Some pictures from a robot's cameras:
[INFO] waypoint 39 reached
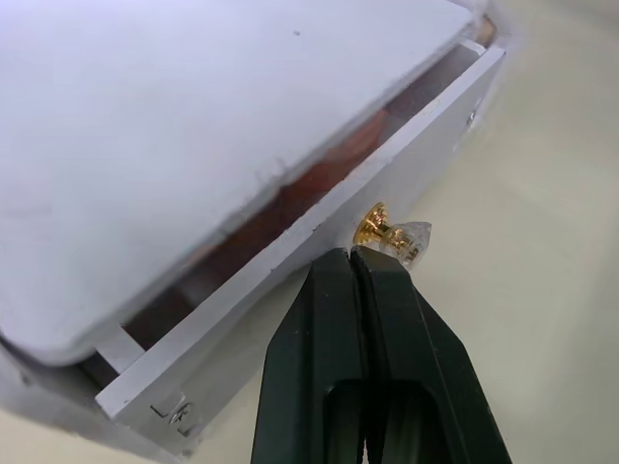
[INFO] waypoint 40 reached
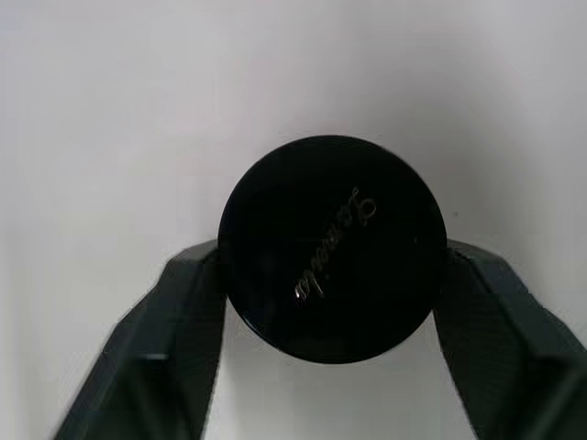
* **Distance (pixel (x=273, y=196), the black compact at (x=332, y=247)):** 1.6 cm
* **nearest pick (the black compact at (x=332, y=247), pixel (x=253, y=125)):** The black compact at (x=332, y=247)
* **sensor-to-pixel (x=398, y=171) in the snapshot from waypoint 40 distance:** 7.6 cm
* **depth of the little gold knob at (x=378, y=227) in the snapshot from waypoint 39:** 10.5 cm
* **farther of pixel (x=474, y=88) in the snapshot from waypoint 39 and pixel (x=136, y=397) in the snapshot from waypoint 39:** Pixel (x=474, y=88) in the snapshot from waypoint 39
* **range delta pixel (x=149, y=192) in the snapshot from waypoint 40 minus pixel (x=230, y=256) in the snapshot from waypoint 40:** 2.3 cm
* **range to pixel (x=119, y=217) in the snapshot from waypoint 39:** 7.2 cm
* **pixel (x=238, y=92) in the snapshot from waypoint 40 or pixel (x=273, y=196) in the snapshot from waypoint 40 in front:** Pixel (x=273, y=196) in the snapshot from waypoint 40
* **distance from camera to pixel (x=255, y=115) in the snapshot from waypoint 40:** 10.6 cm
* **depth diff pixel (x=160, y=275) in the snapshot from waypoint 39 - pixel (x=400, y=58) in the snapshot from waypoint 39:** -3.0 cm
